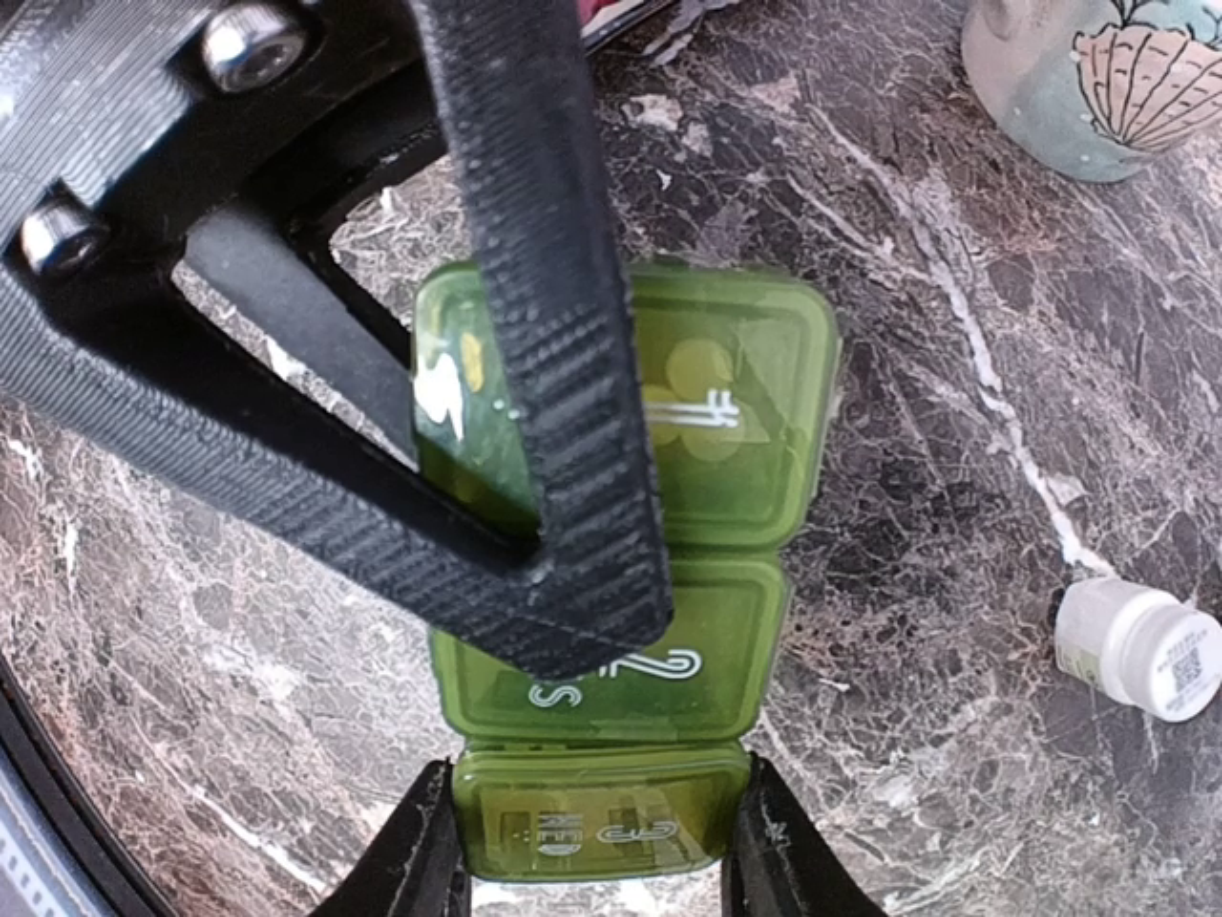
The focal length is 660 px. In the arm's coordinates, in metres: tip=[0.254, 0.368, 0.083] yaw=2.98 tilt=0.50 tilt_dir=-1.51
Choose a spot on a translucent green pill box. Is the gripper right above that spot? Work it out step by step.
Translucent green pill box: pixel (608, 812)
Going straight down, the gripper lands at: (595, 791)
Gap right in the image ≈ 0.004 m
Gap up in the image ≈ 0.007 m (measured parallel to the ground, though from here the point appears below the landing spot)
Image right, in the arm's axes = (cos(yaw), sin(yaw)) = (cos(2.98), sin(2.98)) = (-0.987, 0.161)
Image up, in the arm's axes = (-sin(yaw), cos(yaw)) = (-0.161, -0.987)
Move = gap right × image right + gap up × image up = 0.004 × (-0.987, 0.161) + 0.007 × (-0.161, -0.987) = (-0.005, -0.006) m
Target = tip + move = (0.254, 0.368) + (-0.005, -0.006) = (0.249, 0.362) m
Distance to move = √((-0.005)² + (-0.006)²) = 0.008 m
Lined up (within 0.02 m)? 0.008 < 0.02, so yes
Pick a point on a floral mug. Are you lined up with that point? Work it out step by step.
Floral mug: pixel (1096, 85)
Going straight down, the gripper lands at: (595, 791)
Gap right in the image ≈ 0.119 m
Gap up in the image ≈ 0.142 m
Image right, in the arm's axes = (cos(yaw), sin(yaw)) = (cos(2.98), sin(2.98)) = (-0.987, 0.161)
Image up, in the arm's axes = (-sin(yaw), cos(yaw)) = (-0.161, -0.987)
Move = gap right × image right + gap up × image up = 0.119 × (-0.987, 0.161) + 0.142 × (-0.161, -0.987) = (-0.140, -0.121) m
Target = tip + move = (0.254, 0.368) + (-0.140, -0.121) = (0.114, 0.247) m
Distance to move = √((-0.140)² + (-0.121)²) = 0.185 m
Lined up (within 0.02 m)? 0.185 ≥ 0.02, so no
